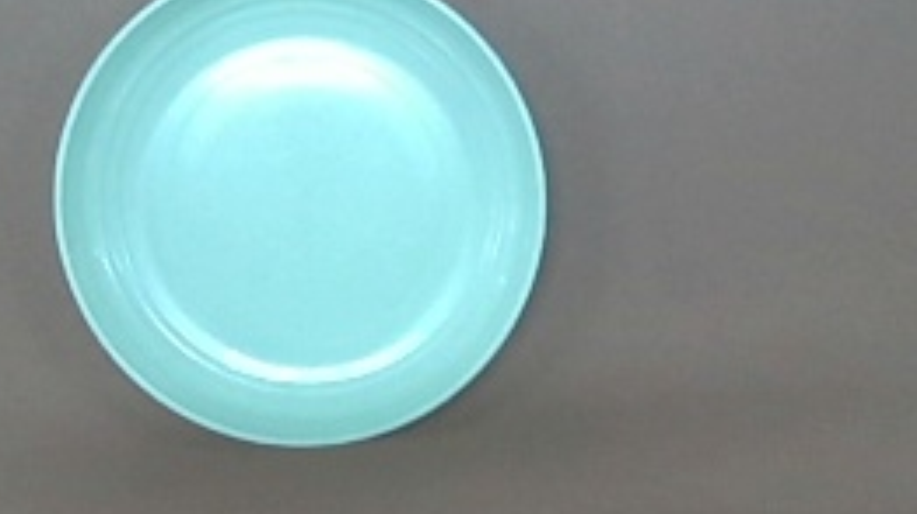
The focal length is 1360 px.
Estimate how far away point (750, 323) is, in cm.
57.5
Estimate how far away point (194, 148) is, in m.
0.563
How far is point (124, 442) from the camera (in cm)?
58.6
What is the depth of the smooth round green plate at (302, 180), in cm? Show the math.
Real size: about 19.6 cm
Opposite edges: (57, 201), (544, 201)
Size in pixels = 544 - 57 = 487 px
Depth = focal length * real size / size in pixels = 1360 * 19.6 / 487 = 54.7 cm
